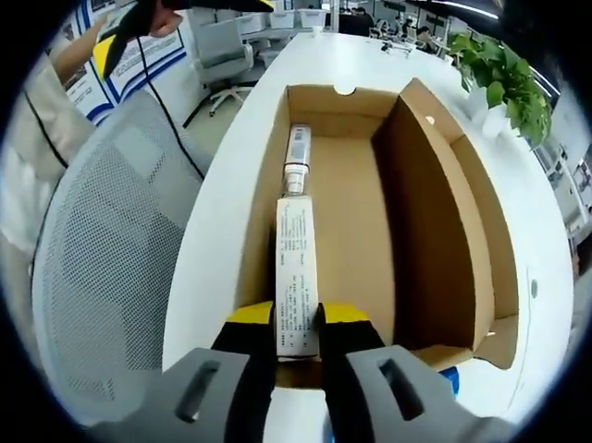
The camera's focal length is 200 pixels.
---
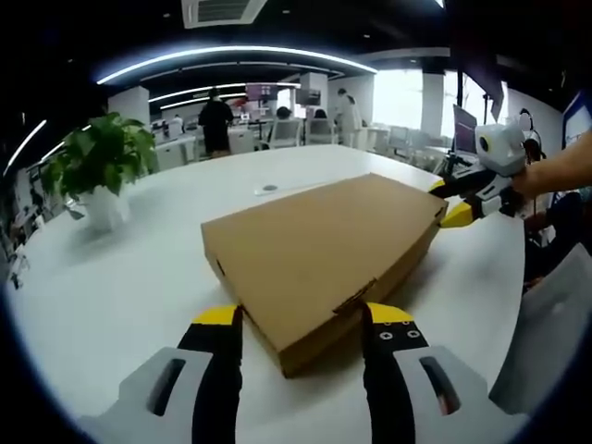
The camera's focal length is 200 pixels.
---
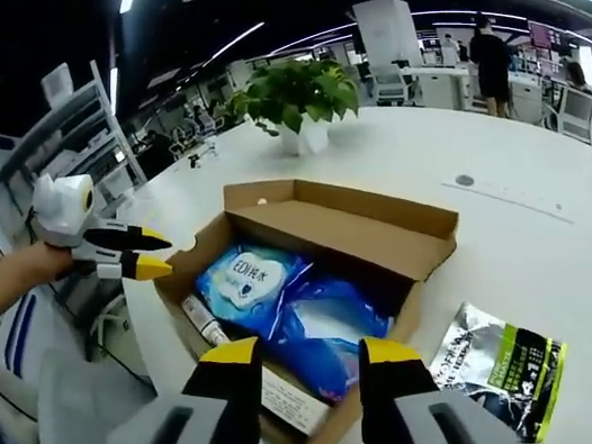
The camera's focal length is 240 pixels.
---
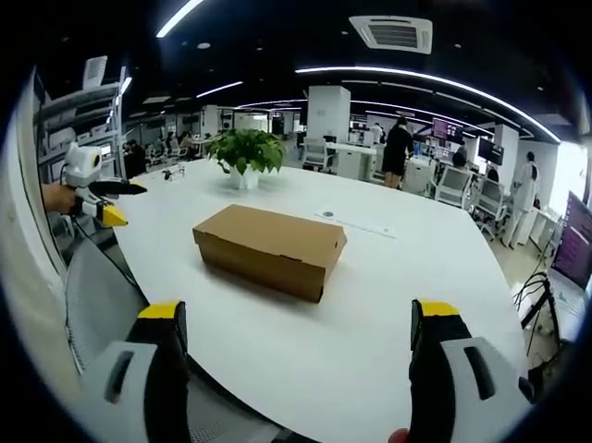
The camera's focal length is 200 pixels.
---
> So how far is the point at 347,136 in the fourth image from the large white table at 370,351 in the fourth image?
240.4 inches
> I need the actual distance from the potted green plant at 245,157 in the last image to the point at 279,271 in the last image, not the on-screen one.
24.2 inches
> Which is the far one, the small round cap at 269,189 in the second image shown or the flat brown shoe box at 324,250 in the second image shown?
the small round cap
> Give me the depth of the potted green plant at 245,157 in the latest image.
31.5 inches
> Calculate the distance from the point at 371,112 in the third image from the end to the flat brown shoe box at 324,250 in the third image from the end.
238.3 inches
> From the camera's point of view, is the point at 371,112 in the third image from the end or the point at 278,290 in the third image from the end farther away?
the point at 371,112 in the third image from the end
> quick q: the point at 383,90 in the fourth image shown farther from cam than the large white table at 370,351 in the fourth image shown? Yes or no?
yes
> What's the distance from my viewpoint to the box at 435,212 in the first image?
5.6 inches
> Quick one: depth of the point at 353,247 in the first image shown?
7.7 inches
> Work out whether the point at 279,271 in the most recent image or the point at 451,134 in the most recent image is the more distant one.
the point at 451,134 in the most recent image
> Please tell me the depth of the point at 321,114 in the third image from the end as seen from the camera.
116.2 inches
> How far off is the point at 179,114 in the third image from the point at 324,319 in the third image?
266.3 inches
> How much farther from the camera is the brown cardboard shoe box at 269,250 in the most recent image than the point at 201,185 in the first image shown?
3.5 inches
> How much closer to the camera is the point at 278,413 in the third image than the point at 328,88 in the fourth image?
182.5 inches
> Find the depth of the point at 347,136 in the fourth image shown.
217.0 inches
